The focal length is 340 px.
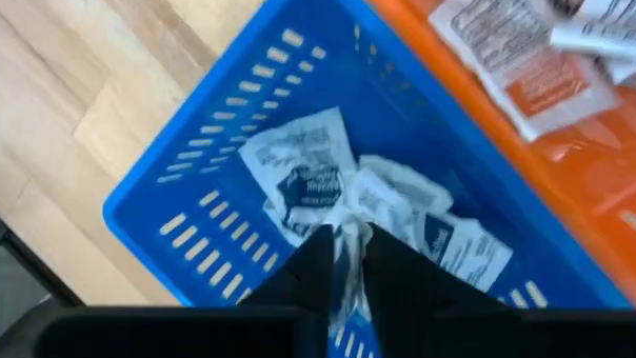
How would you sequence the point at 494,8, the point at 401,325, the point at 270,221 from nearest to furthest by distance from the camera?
the point at 401,325 < the point at 494,8 < the point at 270,221

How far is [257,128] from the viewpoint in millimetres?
151

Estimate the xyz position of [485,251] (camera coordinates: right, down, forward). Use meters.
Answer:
(0.070, 0.030, 0.143)

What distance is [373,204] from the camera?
0.14 metres

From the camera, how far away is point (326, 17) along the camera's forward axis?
4.05 inches

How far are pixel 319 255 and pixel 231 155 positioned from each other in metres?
0.09

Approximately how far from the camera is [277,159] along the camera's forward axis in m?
0.15

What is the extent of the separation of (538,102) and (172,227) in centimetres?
14.6

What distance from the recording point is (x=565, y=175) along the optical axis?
0.13 meters

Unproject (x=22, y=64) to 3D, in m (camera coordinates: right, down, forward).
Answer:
(-0.156, -0.061, 0.176)

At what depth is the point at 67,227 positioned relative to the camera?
203 millimetres

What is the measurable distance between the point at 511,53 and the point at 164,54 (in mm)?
145

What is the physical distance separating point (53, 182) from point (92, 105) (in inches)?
2.32

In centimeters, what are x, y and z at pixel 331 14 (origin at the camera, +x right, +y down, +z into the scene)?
(0.4, -4.8, 9.8)

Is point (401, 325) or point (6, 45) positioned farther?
point (6, 45)

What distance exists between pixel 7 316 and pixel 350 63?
11.43 inches

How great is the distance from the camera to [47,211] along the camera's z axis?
0.20 meters

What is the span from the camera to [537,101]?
12.4cm

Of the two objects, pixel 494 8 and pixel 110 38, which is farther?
pixel 110 38

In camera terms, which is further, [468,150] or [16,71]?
[16,71]

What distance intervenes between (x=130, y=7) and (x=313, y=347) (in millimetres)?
172

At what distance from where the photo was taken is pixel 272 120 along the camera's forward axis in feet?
0.50

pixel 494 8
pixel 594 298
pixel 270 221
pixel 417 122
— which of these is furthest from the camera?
pixel 270 221
